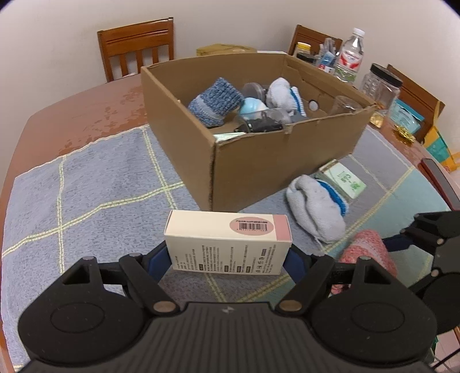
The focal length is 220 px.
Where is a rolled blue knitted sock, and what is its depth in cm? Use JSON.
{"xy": [215, 102], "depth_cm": 30.0}
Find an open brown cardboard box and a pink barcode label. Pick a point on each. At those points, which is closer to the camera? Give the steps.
Open brown cardboard box: pixel (255, 161), depth: about 17.7 cm
Pink barcode label: pixel (252, 226), depth: about 12.8 cm
Compare the depths: 12.8 < 17.7
Answer: pink barcode label
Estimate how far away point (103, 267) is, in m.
0.09
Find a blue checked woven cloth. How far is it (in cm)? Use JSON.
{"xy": [86, 201], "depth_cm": 22.4}
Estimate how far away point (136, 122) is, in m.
0.34
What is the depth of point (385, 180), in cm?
30.1
